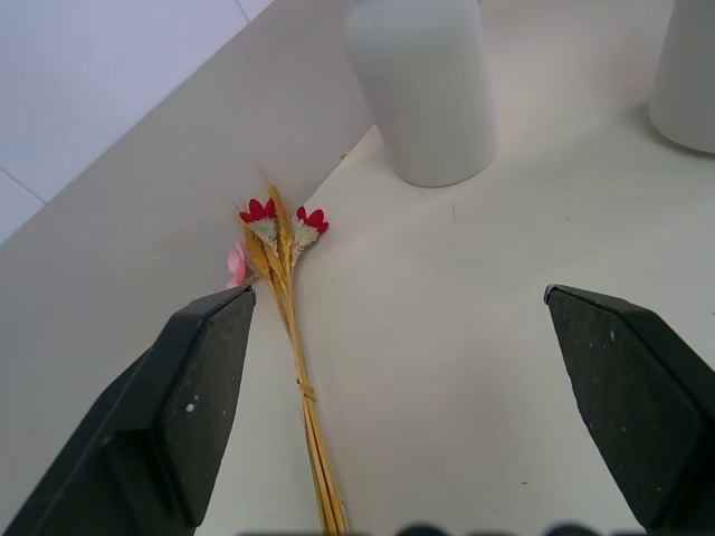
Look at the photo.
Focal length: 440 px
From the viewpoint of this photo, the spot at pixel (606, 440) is 3 inches away.
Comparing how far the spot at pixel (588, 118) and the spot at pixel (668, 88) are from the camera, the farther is the spot at pixel (588, 118).
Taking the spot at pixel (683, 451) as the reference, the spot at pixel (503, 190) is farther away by 8 inches.
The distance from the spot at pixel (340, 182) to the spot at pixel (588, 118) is 7 inches.
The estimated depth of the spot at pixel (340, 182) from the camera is 13 inches.
